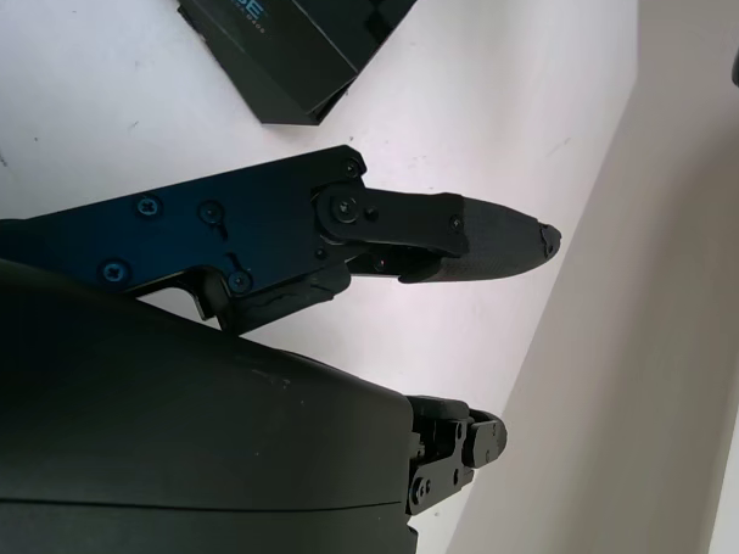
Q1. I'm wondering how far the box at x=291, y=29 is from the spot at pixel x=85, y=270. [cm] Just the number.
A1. 15.4

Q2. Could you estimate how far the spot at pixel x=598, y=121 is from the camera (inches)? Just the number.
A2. 25.3

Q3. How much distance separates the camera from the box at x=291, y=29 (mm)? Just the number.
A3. 186

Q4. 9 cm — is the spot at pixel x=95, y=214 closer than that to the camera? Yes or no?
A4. yes

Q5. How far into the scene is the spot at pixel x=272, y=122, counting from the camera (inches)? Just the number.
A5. 8.8

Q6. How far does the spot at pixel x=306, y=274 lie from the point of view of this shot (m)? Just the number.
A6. 0.083

